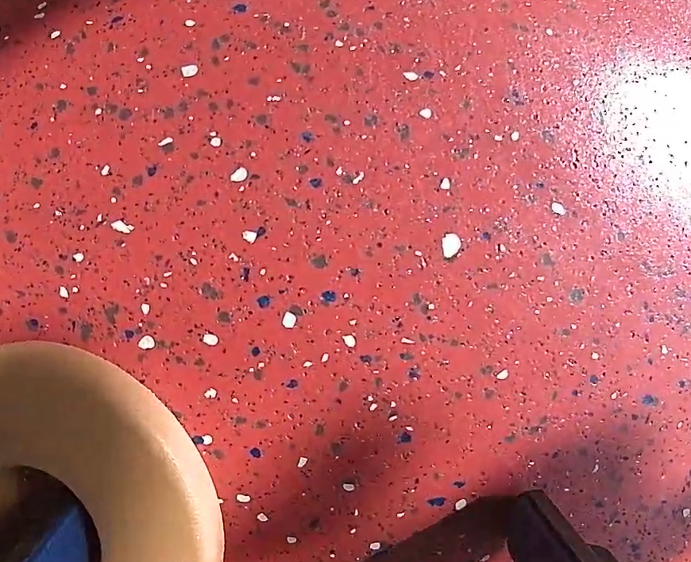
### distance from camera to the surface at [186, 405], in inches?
4.5 in.

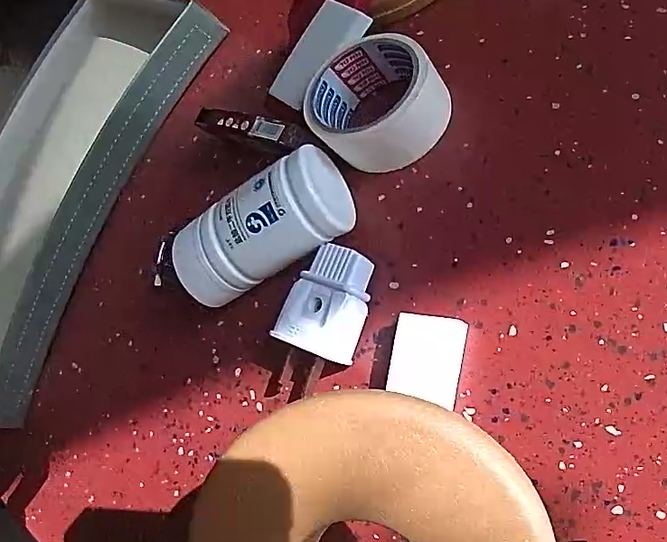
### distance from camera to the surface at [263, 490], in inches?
4.2 in.

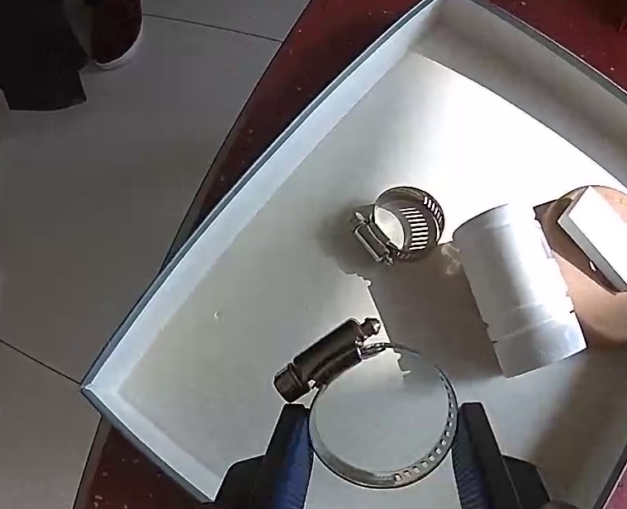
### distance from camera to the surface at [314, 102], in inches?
9.1 in.

